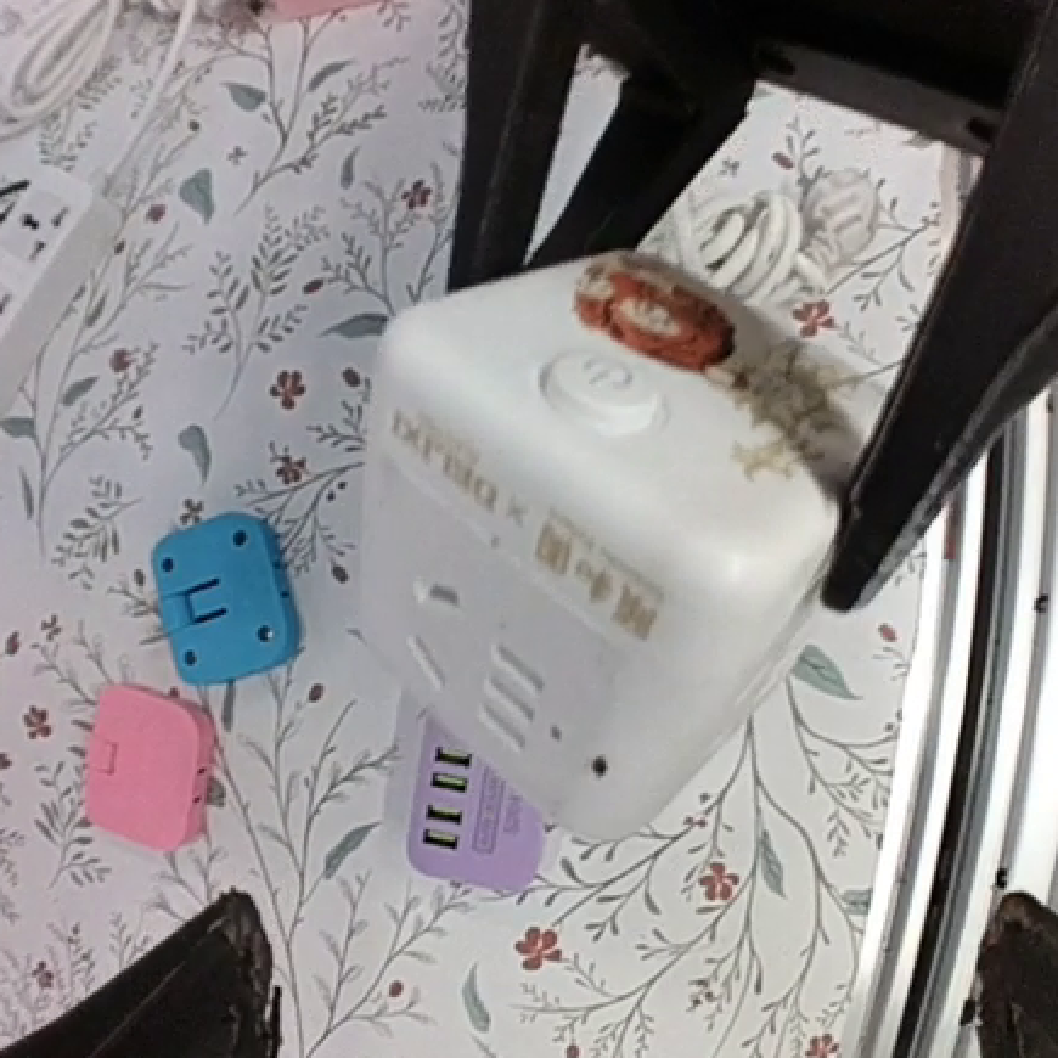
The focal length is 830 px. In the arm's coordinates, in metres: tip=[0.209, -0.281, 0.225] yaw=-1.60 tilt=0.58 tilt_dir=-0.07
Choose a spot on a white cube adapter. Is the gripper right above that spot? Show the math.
White cube adapter: pixel (582, 563)
Where the gripper would land: (611, 746)
Gap right in the image ~ -0.005 m
Gap up in the image ~ 0.048 m
Image right, in the arm's axes = (cos(yaw), sin(yaw)) = (cos(-1.60), sin(-1.60)) = (-0.029, -1.000)
Image up, in the arm's axes = (-sin(yaw), cos(yaw)) = (1.000, -0.029)
Move = gap right * image right + gap up * image up = -0.005 * (-0.029, -1.000) + 0.048 * (1.000, -0.029) = (0.048, 0.004) m
Goal = tip + move = (0.209, -0.281) + (0.048, 0.004) = (0.257, -0.277) m
Length of the move = sqrt(0.048**2 + 0.004**2) = 0.048 m
Lined up (within 0.02 m)? 0.048 >= 0.02, so no
